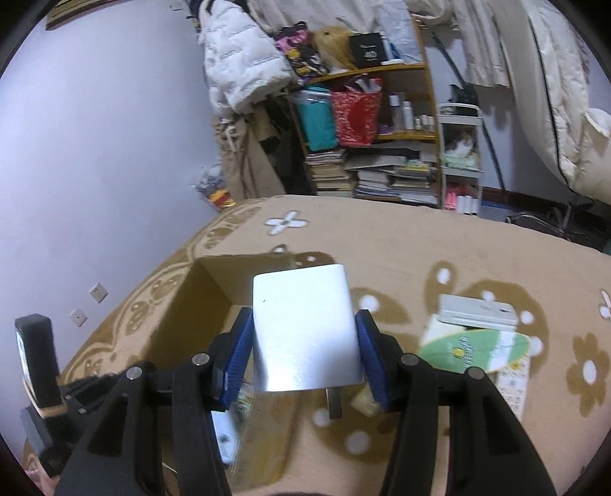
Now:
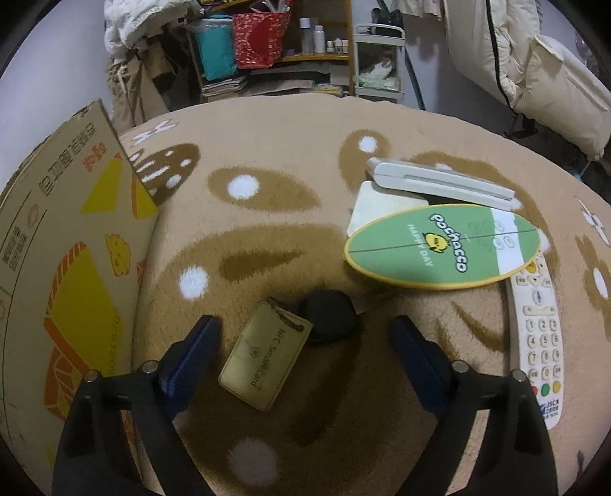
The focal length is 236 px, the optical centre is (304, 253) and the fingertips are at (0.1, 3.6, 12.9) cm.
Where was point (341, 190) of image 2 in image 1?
[423, 313]
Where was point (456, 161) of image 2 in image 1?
[498, 285]
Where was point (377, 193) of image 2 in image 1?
[439, 322]
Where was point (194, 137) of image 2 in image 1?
[328, 247]
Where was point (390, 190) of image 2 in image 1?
[445, 322]
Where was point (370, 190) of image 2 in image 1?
[436, 320]
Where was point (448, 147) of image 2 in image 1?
[496, 273]
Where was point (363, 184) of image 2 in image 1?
[433, 315]
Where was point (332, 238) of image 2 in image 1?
[415, 343]
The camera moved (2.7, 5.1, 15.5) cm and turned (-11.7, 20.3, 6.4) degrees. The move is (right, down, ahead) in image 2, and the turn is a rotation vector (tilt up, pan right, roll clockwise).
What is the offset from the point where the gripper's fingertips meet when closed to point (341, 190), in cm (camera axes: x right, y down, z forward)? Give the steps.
In image 1: (423, 313)
Lens distortion: too large to triangulate
Estimated depth: about 16.8 cm
Right of the camera: about 2.8 cm
Down from the camera: about -4.7 cm
Offset = (right, down, depth) - fingertips = (2.8, -4.7, 16.8) - (0.1, 3.6, 12.9) = (2.7, -8.3, 3.9) cm
Between the fingers? no
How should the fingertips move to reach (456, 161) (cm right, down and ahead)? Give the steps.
In image 1: (498, 285)
Lens distortion: too large to triangulate
Estimated depth: about 18.3 cm
Right of the camera: about 15.0 cm
Down from the camera: about -9.1 cm
Offset = (right, down, depth) - fingertips = (15.0, -9.1, 18.3) - (0.1, 3.6, 12.9) = (14.9, -12.7, 5.4) cm
Between the fingers? no
